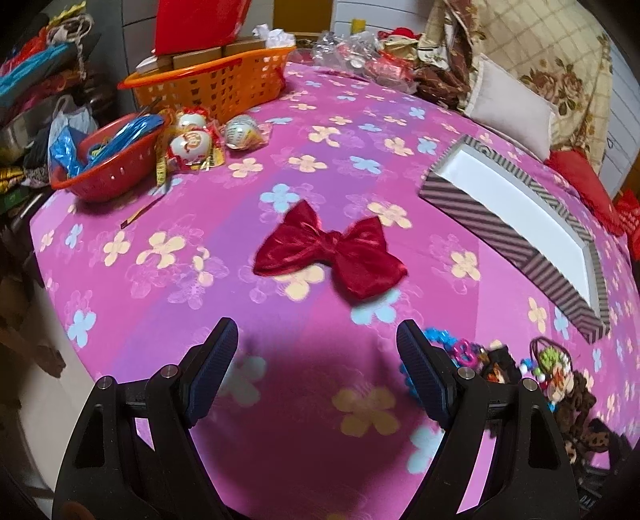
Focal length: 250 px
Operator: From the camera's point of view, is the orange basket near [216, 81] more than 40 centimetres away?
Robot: No
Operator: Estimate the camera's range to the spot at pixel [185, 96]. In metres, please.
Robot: 0.247 metres
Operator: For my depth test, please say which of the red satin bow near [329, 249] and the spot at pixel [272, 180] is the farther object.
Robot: The spot at pixel [272, 180]
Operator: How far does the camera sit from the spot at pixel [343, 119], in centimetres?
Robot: 36.9 centimetres
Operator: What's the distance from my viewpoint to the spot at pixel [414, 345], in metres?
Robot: 0.092 metres
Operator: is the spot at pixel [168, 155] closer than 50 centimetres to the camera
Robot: Yes
